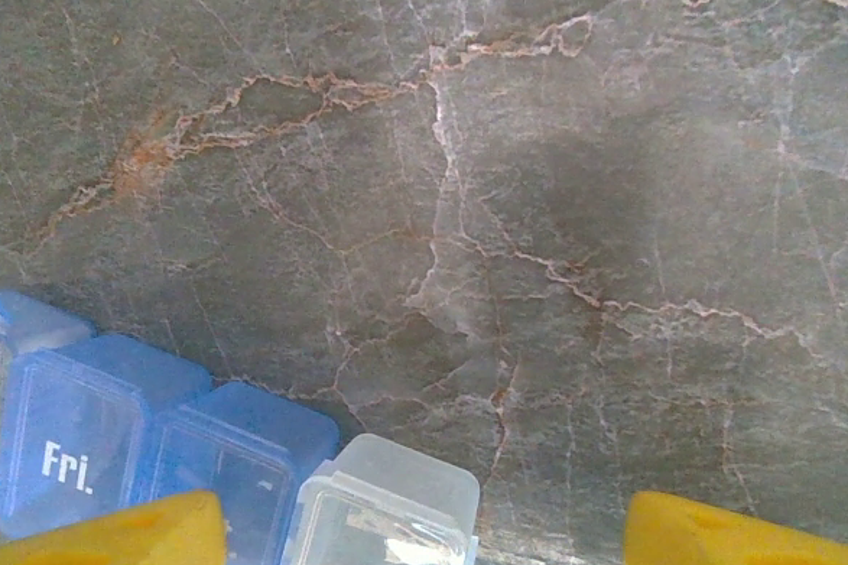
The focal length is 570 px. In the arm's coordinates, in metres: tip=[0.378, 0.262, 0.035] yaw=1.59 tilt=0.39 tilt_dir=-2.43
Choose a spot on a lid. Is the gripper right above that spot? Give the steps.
Lid: pixel (241, 442)
Spot straight below the gripper: (425, 519)
Gap right in the image ~ -0.030 m
Gap up in the image ~ 0.013 m
Image right, in the arm's axes = (cos(yaw), sin(yaw)) = (cos(1.59), sin(1.59)) = (-0.019, 1.000)
Image up, in the arm's axes = (-sin(yaw), cos(yaw)) = (-1.000, -0.019)
Move = gap right * image right + gap up * image up = -0.030 * (-0.019, 1.000) + 0.013 * (-1.000, -0.019) = (-0.012, -0.030) m
Goal = tip + move = (0.378, 0.262) + (-0.012, -0.030) = (0.366, 0.232) m
Distance to move = sqrt((-0.012)**2 + (-0.030)**2) = 0.032 m
Lined up (within 0.02 m)? 0.032 >= 0.02, so no
